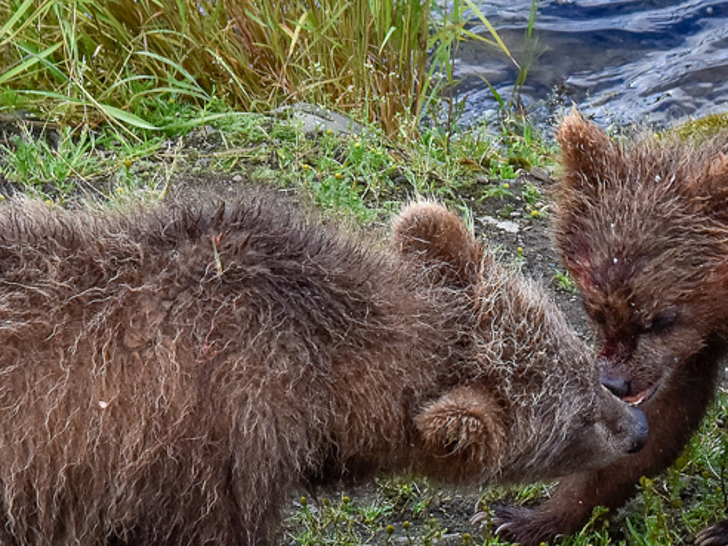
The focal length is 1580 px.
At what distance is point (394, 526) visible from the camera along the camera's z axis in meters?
5.47

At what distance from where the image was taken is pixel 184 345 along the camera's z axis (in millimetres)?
4010

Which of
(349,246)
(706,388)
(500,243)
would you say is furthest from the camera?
(500,243)

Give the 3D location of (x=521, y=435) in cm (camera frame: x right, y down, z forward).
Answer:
(46, 48, 463)

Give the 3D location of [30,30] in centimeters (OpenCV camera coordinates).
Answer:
(-170, -124, 815)

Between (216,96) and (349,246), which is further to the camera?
(216,96)

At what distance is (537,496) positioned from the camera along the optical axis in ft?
19.3

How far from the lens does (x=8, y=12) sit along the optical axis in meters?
8.28

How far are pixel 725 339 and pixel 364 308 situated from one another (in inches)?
55.5

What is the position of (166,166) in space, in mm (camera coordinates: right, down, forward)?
(-915, -493, 7377)

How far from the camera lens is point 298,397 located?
413cm

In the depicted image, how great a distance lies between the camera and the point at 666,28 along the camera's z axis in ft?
36.6

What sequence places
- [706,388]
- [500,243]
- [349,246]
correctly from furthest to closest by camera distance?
[500,243] → [706,388] → [349,246]

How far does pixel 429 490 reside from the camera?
18.6ft

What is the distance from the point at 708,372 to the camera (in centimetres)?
532

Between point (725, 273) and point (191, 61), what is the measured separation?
4.00 m

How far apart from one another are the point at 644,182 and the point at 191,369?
1.67 meters

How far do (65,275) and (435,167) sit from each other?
367 centimetres

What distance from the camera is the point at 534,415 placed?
465 centimetres

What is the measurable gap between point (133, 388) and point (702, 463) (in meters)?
2.64

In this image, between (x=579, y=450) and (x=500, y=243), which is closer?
(x=579, y=450)

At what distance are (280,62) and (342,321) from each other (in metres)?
4.03
